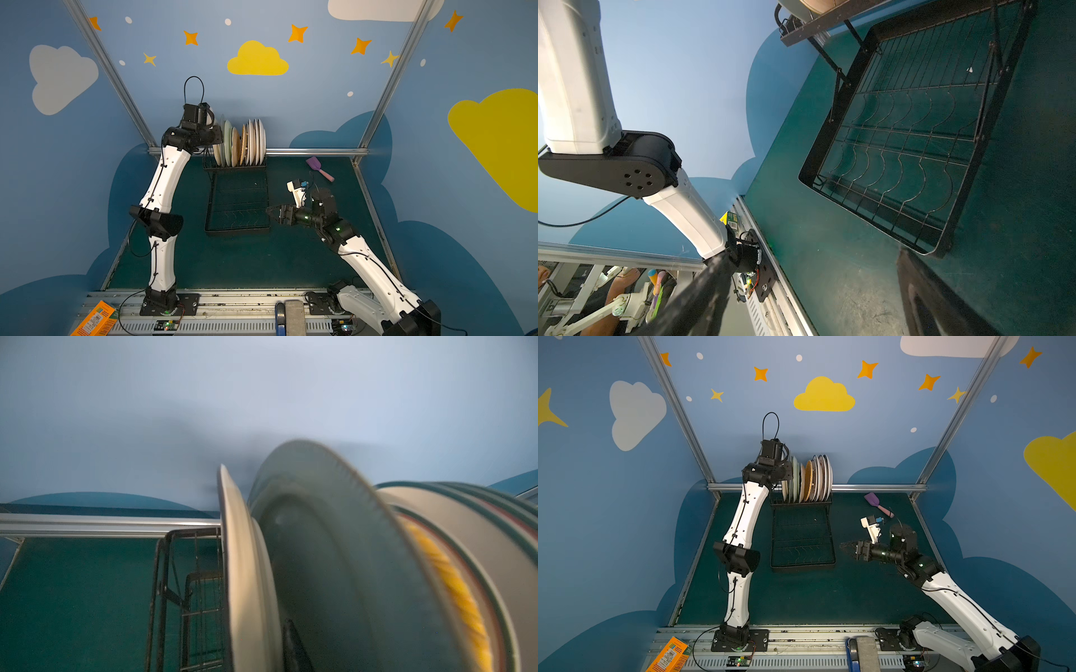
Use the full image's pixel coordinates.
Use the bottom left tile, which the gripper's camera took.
The straight-line distance between the cream plate at pixel column 244, row 569 and the spot at column 181, row 584 is 15.3 inches.
The spot at column 264, row 656 has a depth from the camera of 2.6 inches.
By my estimate, the cream plate at pixel column 244, row 569 is 2.9 inches from the camera.
Measured from the camera, the farther of the spot at column 209, row 630 and the spot at column 69, row 467 is the spot at column 209, row 630.
In camera coordinates, the spot at column 177, row 520 has a depth of 15.4 inches.
Seen from the camera, the spot at column 181, row 584 lies at a depth of 16.0 inches.
The range from the camera to the spot at column 253, row 391 is 8.5 inches.
In the real scene, the spot at column 177, row 520 and the spot at column 209, row 630 are separated by 8.5 inches, point to point.
